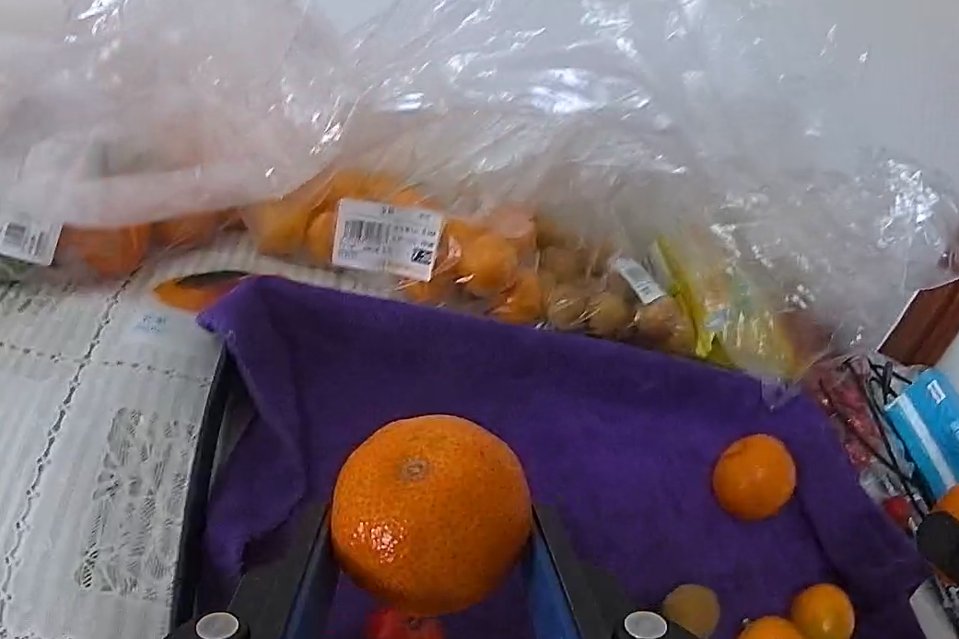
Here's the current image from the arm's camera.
teleop here, will the big mandarin at pixel (430,505) fit between the pads at 2 centimeters open? Answer yes or no.
no

What distance separates the purple towel at pixel (620,435) from the camera? Round it.
about 27 centimeters

Which one's nearer, the big mandarin at pixel (430,505) or the red fruit at pixel (390,630)?
the big mandarin

